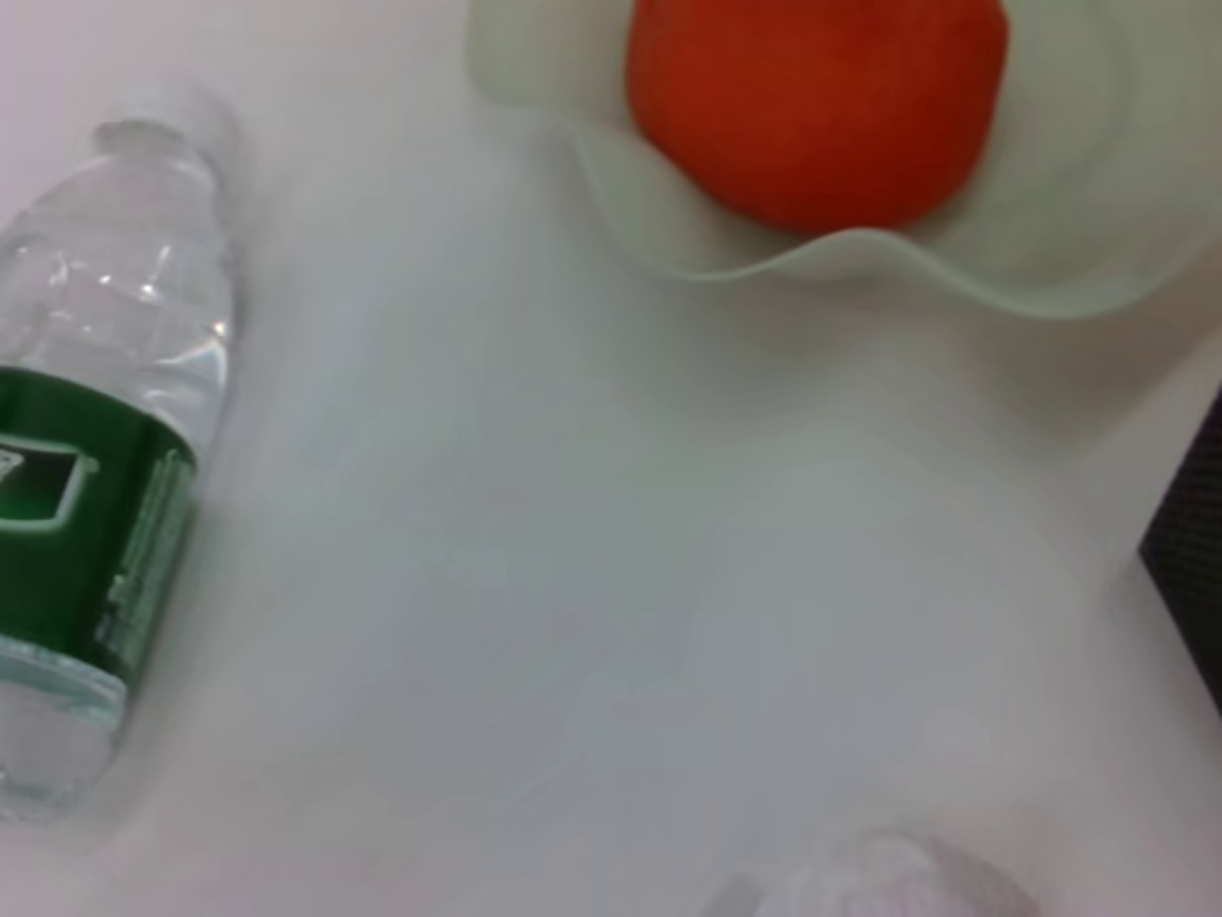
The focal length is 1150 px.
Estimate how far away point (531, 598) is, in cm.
25.7
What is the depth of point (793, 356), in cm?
27.3
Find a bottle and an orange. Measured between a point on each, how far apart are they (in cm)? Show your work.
Bottle: pixel (117, 281), depth ≈ 28.4 cm
Orange: pixel (825, 115), depth ≈ 24.3 cm
Gap in the image plane ≈ 16.8 cm
Depth gap = 28.4 − 24.3 = 4.1 cm
Distance = √(gap in the image plane² + depth gap²) = √(16.8² + 4.1²) = 17.3 cm
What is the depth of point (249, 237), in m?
0.325
